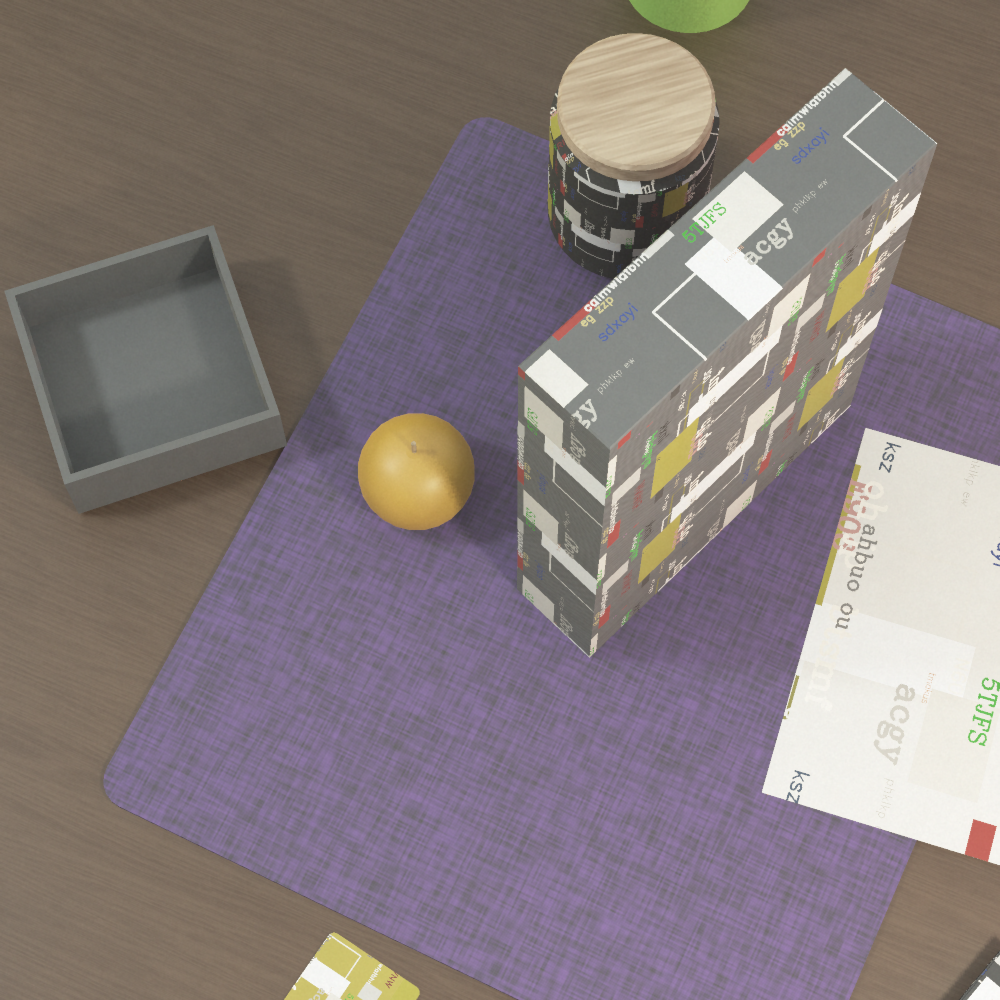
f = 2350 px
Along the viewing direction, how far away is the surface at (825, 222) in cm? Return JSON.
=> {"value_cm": 98.9}
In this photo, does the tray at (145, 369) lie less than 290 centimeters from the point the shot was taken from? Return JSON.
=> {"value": true}
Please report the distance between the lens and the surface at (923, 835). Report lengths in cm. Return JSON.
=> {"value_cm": 118.0}
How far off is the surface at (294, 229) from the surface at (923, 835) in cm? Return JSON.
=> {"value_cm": 47.5}
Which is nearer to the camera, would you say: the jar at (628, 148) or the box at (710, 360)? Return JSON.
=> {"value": "box"}
